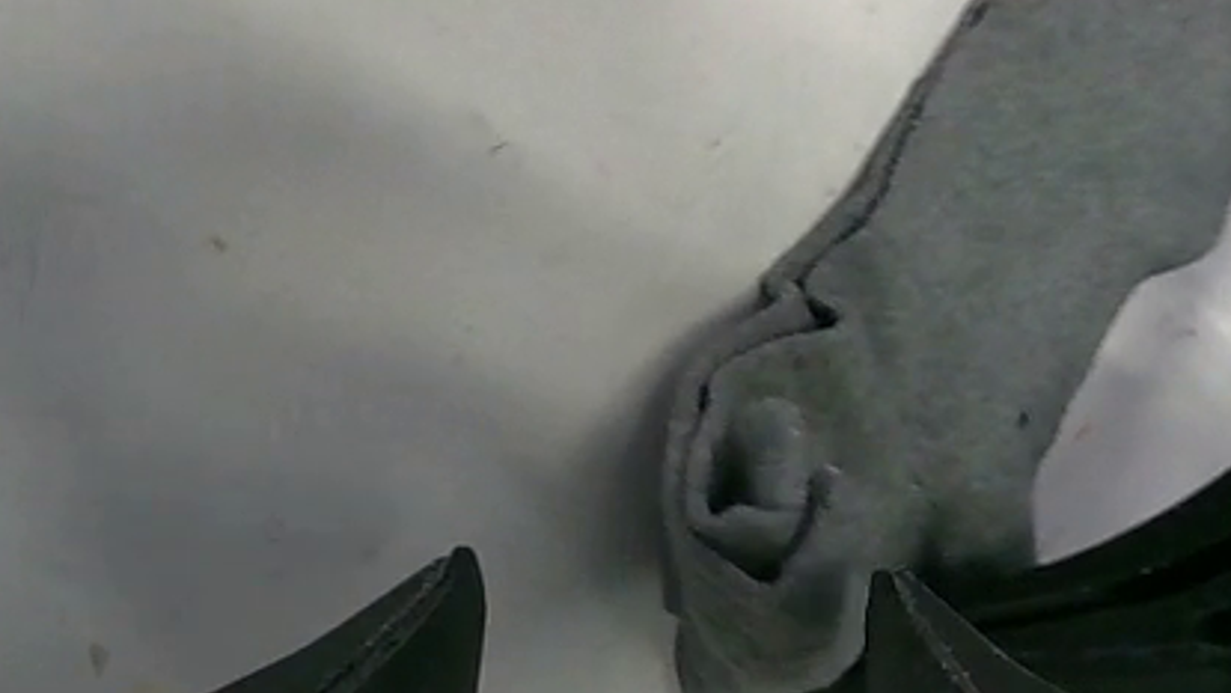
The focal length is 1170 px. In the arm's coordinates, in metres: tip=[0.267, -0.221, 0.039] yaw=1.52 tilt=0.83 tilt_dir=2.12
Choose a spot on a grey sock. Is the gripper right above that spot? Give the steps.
Grey sock: pixel (863, 426)
Where the gripper would land: (520, 494)
Error right in the image ≈ 0.060 m
Error up in the image ≈ -0.002 m
Image right, in the arm's axes = (cos(yaw), sin(yaw)) = (cos(1.52), sin(1.52)) = (0.051, 0.999)
Image up, in the arm's axes = (-sin(yaw), cos(yaw)) = (-0.999, 0.051)
Move = error right · image right + error up · image up = 0.060 · (0.051, 0.999) + (-0.002) · (-0.999, 0.051) = (0.005, 0.060) m
Target = tip + move = (0.267, -0.221) + (0.005, 0.060) = (0.272, -0.161) m
Distance to move = √(0.005² + 0.060²) = 0.060 m
Lined up (within 0.02 m)? 0.060 ≥ 0.02, so no
